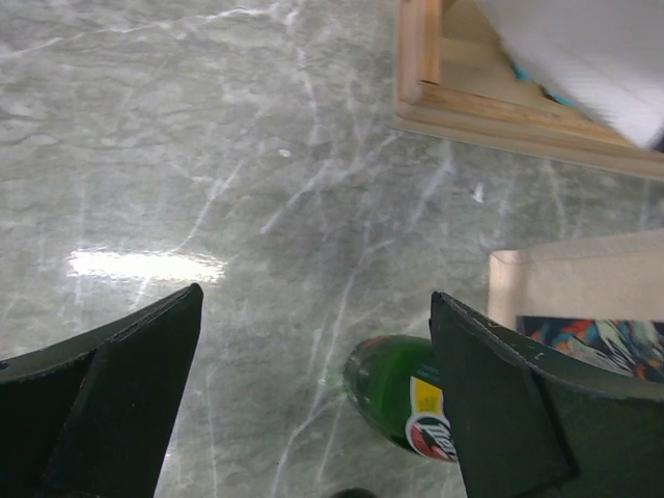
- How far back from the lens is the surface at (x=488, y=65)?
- I'd say 38.1 cm.
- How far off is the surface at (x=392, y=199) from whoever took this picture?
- 34.1 cm or so.
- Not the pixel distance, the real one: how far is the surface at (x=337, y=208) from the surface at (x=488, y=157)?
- Roughly 15.7 cm in a straight line.
